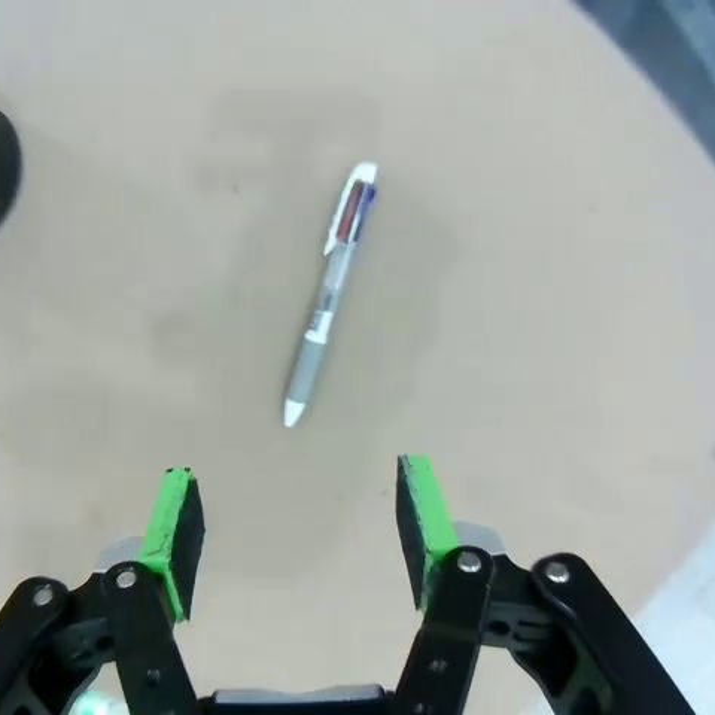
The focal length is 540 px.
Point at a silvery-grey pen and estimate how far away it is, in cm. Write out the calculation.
Location: (358, 194)
Edges: (284, 422), (367, 162)
Apparent size = sqrt((367 - 284)**2 + (422 - 162)**2) = 273 px
Actual size ~ 14.2 cm
Distance from the camera = focal length * actual size / apparent size = 540 * 14.2 / 273 = 28.1 cm
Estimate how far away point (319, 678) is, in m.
0.378
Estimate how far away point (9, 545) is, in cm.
32.0
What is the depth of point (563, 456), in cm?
31.9
